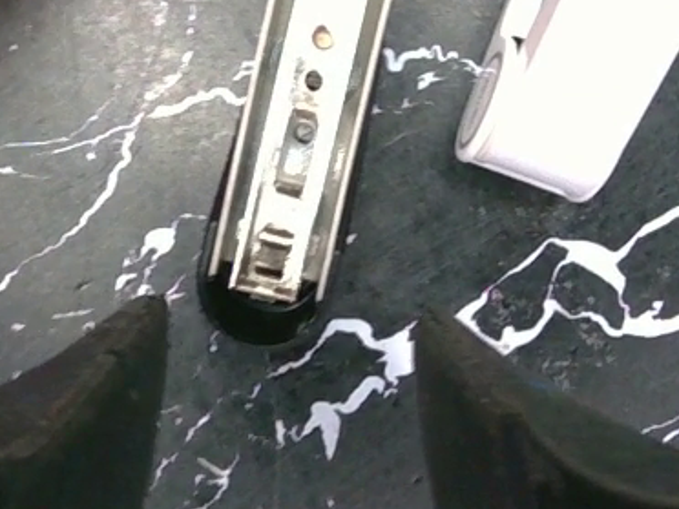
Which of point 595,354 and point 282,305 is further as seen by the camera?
point 595,354

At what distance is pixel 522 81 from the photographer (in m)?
0.143

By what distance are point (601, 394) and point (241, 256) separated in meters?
0.093

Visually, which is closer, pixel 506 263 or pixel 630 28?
pixel 630 28

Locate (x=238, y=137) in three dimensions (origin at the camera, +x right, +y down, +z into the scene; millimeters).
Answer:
(-20, -23, 155)

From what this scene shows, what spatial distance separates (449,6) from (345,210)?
0.051 m

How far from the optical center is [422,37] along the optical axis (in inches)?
6.78

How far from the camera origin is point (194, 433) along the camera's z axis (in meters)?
0.185

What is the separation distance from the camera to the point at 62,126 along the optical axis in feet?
0.568

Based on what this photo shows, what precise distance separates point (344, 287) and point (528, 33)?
68mm

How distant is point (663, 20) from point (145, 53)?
0.105m

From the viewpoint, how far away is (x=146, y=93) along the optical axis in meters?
0.172

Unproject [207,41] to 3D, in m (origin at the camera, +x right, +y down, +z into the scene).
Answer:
(-0.029, -0.047, 0.171)

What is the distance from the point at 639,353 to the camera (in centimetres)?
18.5

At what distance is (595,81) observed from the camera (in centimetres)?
13.9

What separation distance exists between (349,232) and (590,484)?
0.381ft

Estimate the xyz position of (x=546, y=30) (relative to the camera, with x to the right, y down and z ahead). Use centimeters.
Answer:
(3.6, -3.9, 13.6)

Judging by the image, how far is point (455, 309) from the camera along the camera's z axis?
0.182m

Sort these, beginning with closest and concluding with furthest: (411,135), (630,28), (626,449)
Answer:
1. (626,449)
2. (630,28)
3. (411,135)

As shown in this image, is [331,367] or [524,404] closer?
[524,404]

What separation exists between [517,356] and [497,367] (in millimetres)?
80

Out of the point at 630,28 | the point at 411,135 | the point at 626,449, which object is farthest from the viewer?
the point at 411,135

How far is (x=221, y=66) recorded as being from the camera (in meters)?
0.172
